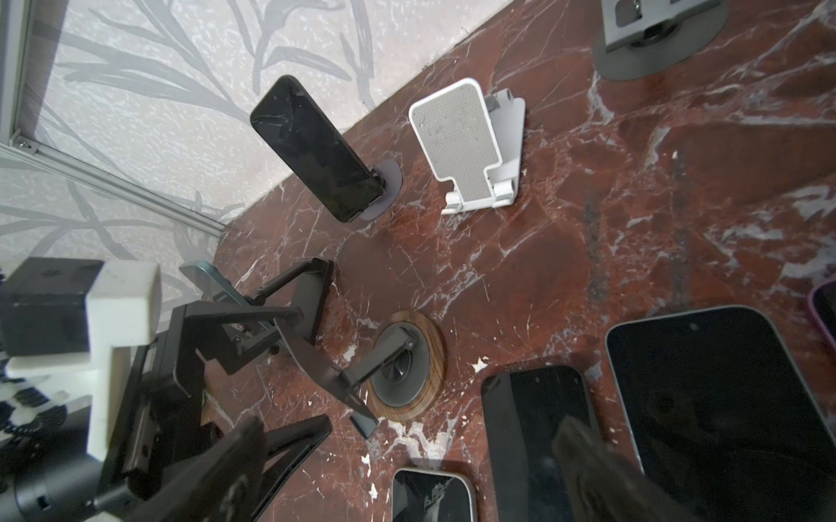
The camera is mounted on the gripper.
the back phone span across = 70 mm
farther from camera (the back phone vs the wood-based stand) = The back phone
